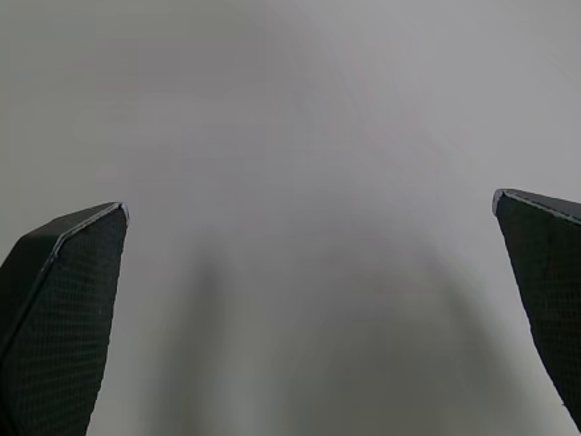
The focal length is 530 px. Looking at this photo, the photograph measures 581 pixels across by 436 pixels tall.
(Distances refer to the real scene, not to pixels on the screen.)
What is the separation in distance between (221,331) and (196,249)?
27 mm

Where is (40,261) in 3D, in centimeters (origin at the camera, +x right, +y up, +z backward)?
(-3.3, -0.6, -6.8)

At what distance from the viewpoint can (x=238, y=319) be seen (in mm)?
152

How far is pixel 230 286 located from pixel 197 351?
2.2cm

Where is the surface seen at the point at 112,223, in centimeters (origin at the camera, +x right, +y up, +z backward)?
(-3.2, -0.1, -9.2)

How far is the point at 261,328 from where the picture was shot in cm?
15.2

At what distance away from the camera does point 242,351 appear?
0.147 metres

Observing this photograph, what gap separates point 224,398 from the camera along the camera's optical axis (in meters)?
0.138

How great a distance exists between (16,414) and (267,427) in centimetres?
8.8

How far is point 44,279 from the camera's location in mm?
66

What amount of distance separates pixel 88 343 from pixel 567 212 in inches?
3.01

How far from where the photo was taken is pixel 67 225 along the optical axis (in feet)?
0.259

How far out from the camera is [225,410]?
137mm

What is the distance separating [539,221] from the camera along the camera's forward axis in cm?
9.0

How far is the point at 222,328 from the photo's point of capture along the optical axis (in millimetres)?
149

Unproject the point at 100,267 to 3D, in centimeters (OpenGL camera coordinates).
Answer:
(-3.2, -0.8, -8.6)
